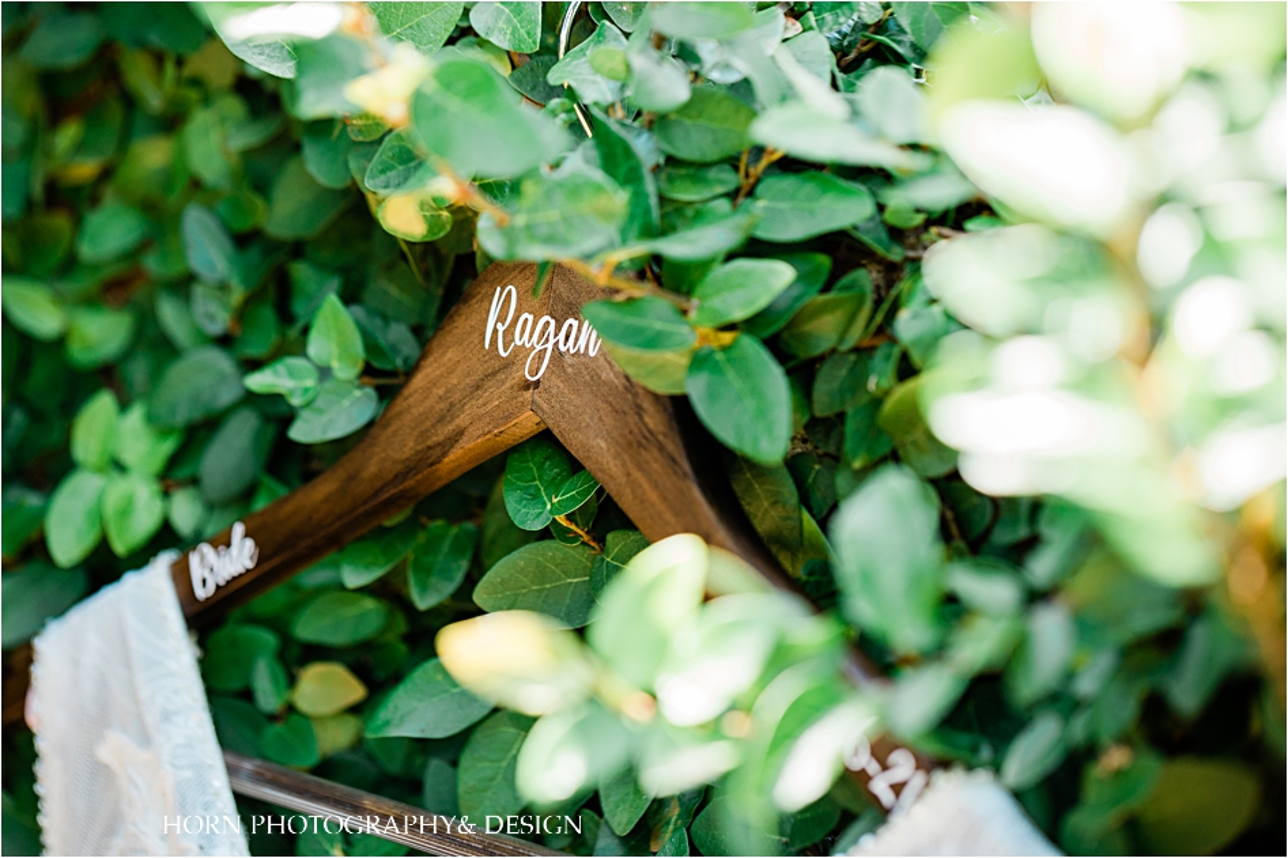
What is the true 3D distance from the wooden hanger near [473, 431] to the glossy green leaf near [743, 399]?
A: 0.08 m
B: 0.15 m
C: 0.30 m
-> B
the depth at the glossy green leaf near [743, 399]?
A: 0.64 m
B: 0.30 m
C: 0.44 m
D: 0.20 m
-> C
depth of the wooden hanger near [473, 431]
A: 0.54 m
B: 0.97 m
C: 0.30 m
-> A
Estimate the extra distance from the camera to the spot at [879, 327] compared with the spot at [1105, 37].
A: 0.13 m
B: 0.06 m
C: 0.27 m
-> A
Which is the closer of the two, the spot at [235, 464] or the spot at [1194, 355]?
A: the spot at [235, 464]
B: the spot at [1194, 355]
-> B
